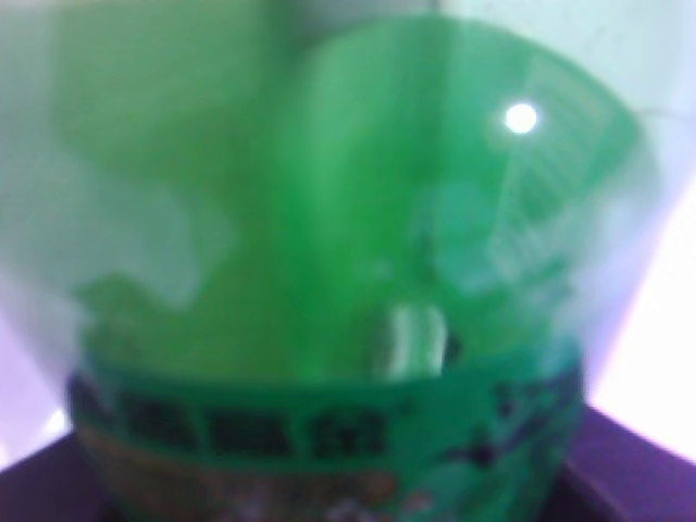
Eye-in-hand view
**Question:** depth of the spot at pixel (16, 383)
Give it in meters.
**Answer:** 0.197 metres

